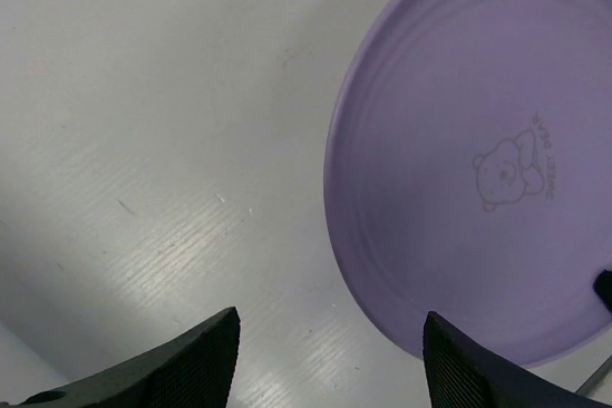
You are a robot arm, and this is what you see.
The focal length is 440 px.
fingertips → the purple plate at (517, 136) = 4.9 inches.
